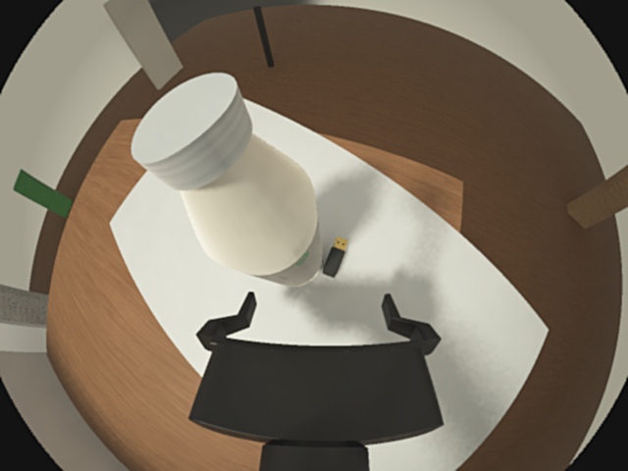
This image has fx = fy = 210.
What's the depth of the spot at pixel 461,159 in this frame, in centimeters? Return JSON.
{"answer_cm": 112.9}
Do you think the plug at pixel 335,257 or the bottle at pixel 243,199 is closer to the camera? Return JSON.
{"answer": "bottle"}
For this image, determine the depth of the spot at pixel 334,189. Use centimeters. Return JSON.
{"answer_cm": 22.6}
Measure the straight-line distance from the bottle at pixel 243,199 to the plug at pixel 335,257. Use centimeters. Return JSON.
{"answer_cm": 14.5}
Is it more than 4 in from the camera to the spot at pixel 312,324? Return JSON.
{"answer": true}
